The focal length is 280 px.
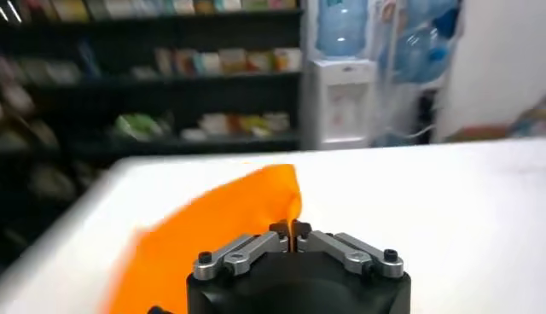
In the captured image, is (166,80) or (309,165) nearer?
(309,165)

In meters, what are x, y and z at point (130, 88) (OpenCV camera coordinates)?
(-0.911, -0.446, 1.742)

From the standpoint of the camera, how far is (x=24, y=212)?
1.761 metres

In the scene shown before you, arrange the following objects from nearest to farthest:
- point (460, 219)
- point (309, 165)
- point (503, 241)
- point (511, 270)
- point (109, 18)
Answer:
point (511, 270) → point (503, 241) → point (460, 219) → point (309, 165) → point (109, 18)

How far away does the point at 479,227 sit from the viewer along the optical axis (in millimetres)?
416

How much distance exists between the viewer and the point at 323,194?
51.0cm

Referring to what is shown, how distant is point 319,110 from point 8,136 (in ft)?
6.260

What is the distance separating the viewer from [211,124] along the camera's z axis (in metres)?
1.762

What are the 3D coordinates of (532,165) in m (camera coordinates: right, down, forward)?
(0.537, 0.011, 0.579)

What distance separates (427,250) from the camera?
37.7 cm

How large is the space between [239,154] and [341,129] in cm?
64.6

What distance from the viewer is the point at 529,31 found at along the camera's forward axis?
1.778 metres

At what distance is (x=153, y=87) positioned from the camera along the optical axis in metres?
1.750

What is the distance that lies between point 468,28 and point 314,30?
0.990m

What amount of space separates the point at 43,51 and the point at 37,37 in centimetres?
7.4

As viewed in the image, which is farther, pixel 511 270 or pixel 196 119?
pixel 196 119

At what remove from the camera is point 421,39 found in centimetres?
146.6

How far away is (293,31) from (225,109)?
0.645 metres

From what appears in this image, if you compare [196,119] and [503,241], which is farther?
[196,119]

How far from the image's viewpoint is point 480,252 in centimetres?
37.1

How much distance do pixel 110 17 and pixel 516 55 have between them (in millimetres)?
2473

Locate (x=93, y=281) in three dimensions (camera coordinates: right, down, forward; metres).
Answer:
(-0.234, 0.156, 0.356)

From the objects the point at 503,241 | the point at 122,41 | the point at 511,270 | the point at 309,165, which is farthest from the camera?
the point at 122,41
